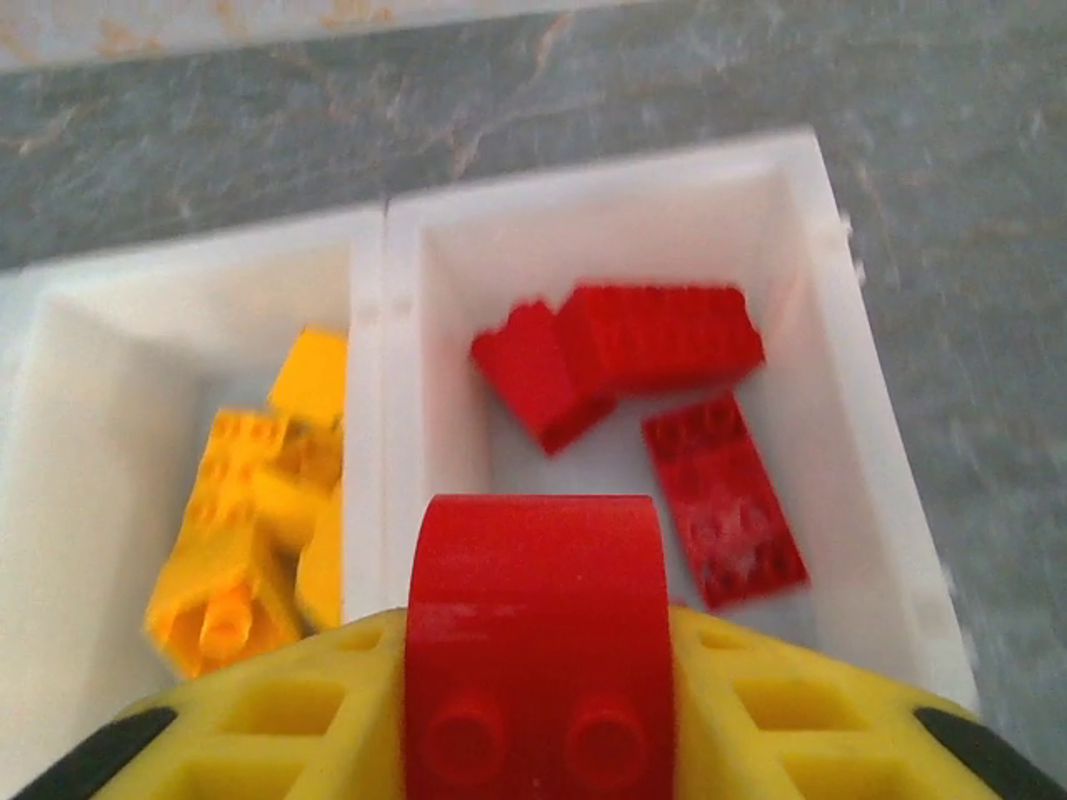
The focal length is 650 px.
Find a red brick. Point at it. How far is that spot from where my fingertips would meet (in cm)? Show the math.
Where the fingertips would meet: at (542, 639), depth ~ 9.3 cm
Red brick: at (537, 584), depth ~ 7.8 cm
Forward = object depth - fingertip depth = 7.8 - 9.3 = -1.5 cm
Right of the fingertips ~ -0.1 cm
Down from the fingertips ~ -1.3 cm
Distance = sqrt(forward**2 + right**2 + down**2) = sqrt((-1.5)**2 + (-0.1)**2 + (-1.3)**2) = 2.0 cm
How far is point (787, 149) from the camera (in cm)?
17.3
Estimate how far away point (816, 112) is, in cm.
26.8
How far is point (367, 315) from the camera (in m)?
0.176
